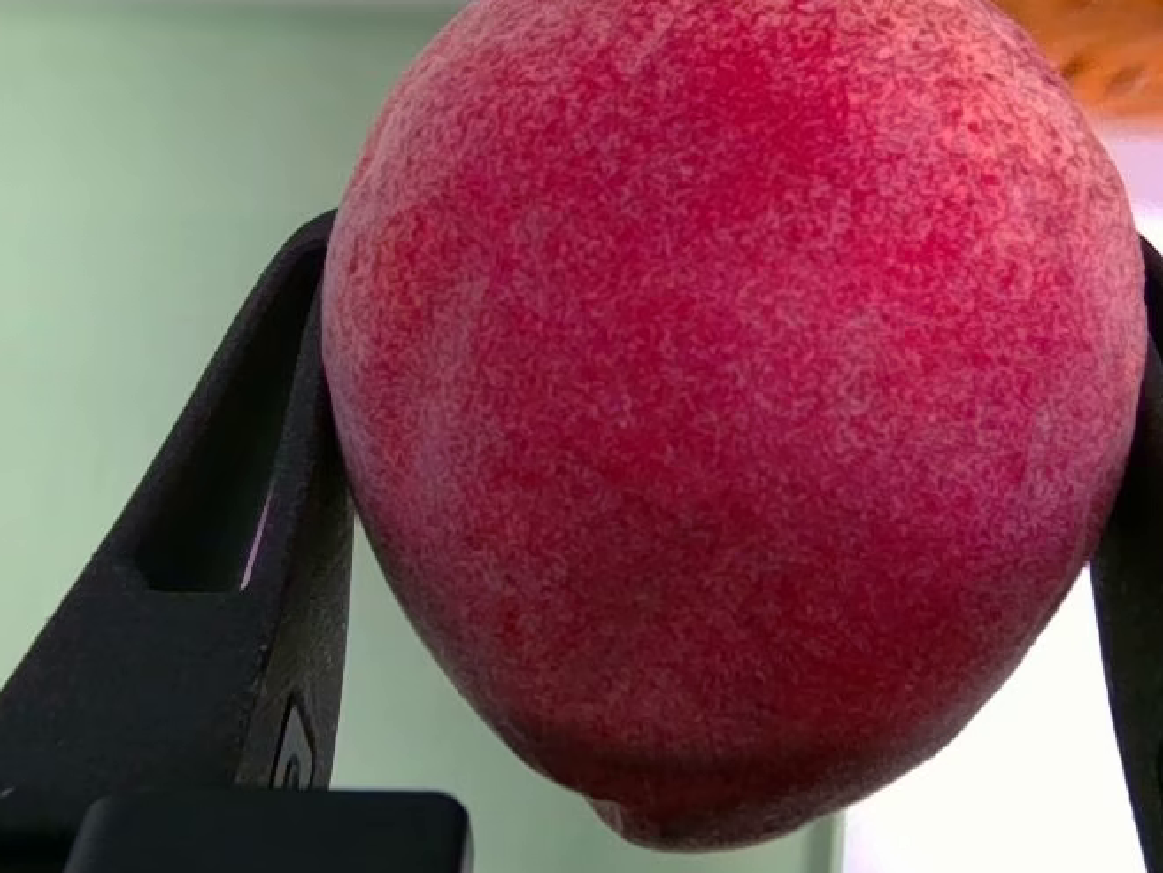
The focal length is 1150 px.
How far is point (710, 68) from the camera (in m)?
0.08
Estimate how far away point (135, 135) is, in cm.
32.1
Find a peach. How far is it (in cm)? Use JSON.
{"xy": [733, 372], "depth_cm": 7.5}
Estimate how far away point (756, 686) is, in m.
0.08
